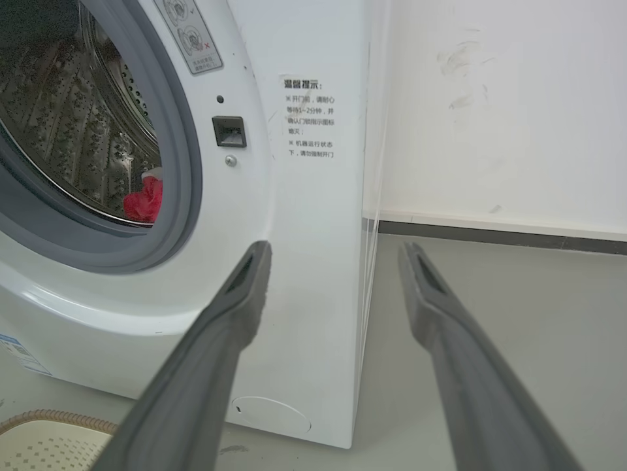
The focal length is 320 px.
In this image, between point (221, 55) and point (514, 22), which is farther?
point (514, 22)

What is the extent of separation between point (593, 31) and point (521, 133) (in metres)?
0.221

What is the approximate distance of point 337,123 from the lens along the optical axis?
194 millimetres

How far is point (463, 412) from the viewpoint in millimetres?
63

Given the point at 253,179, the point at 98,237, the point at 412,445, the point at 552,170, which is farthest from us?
the point at 552,170

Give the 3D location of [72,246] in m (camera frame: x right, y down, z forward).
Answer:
(-0.280, 0.013, 0.377)

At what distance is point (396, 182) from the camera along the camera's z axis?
851 mm

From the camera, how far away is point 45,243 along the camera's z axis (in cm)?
37.7

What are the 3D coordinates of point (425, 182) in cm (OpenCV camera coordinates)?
(29.5, -14.0, 83.0)

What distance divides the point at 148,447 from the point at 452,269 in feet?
2.745

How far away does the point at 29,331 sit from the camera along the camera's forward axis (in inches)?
19.11

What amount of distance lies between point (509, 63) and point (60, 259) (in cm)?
84.2

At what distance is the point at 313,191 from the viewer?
0.225 metres

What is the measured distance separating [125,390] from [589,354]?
0.843 m

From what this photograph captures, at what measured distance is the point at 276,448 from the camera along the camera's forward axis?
1.634 ft

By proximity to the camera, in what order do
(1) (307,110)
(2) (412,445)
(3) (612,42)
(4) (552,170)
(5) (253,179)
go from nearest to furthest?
(1) (307,110), (5) (253,179), (2) (412,445), (3) (612,42), (4) (552,170)

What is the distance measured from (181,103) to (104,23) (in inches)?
2.55

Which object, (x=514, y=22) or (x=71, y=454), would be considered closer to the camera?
(x=71, y=454)

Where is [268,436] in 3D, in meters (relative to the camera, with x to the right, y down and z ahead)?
(-0.071, 0.320, 0.512)

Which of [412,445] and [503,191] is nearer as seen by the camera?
[412,445]

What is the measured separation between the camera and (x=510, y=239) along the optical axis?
84.9 centimetres

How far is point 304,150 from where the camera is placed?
208 mm

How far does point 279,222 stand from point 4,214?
1.157 ft
